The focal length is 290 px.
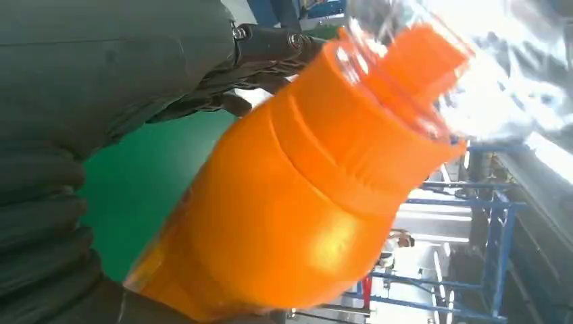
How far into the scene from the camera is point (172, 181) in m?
0.460

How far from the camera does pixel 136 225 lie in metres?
0.391
